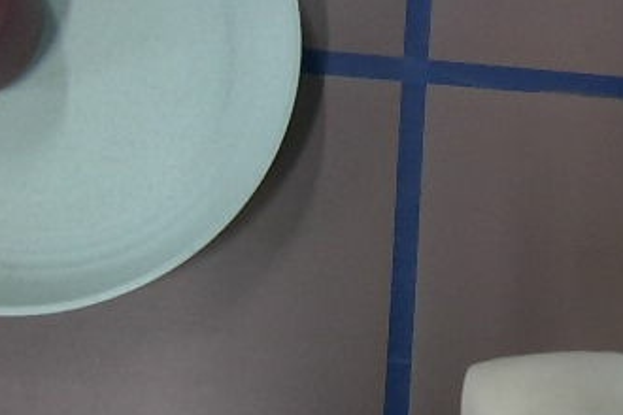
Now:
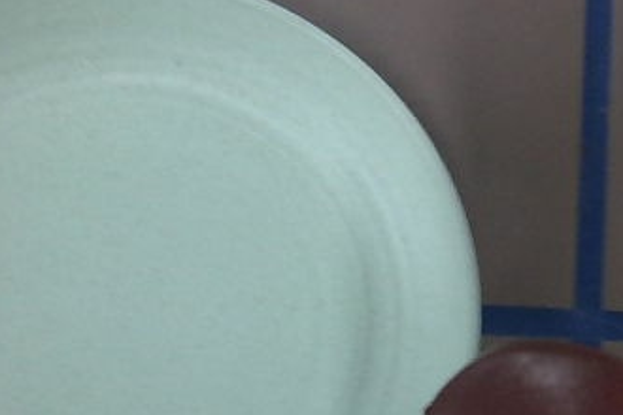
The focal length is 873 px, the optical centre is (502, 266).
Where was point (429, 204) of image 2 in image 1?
out of view
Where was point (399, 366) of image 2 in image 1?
[251, 91]
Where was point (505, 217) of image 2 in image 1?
out of view
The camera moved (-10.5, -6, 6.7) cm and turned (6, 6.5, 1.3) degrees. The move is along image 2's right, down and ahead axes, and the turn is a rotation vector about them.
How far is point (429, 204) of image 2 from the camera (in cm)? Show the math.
Match in image 1: out of view, so can't triangulate
Depth ~ 25.8 cm
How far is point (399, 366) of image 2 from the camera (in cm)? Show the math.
Match in image 1: (251, 91)
Lens distortion: small
Corrected for the turn = (251, 91) rotated by (-6, -6.5, -1.3) degrees = (141, 186)
Parallax in x = 141 - 399 = -258 px
Pixels from centre = 141 - 502 = -361 px
Depth = (focal length * move right - pixels from centre * move ahead) / parallax = (873 * (-10.5) - (-361) * 6.7) / (-258) = (-9166.5 - (-2418.7)) / (-258) = -6747.8 / (-258) = 26.2 cm
